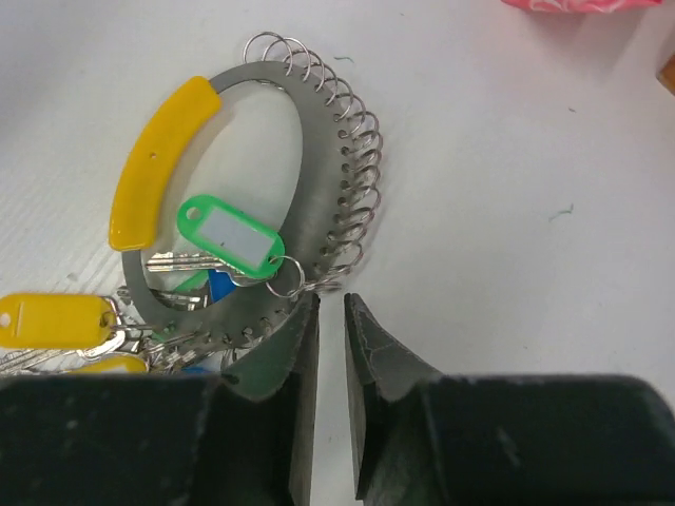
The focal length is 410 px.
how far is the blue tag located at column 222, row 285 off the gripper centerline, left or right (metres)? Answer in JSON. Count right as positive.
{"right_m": -0.046}
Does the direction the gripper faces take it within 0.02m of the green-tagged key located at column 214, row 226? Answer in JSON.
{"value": false}
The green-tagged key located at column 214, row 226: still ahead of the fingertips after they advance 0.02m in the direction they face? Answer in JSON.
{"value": true}
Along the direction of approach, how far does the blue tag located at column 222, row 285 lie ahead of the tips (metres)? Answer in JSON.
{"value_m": 0.017}
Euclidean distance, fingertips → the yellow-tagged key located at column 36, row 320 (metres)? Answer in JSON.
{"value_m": 0.119}
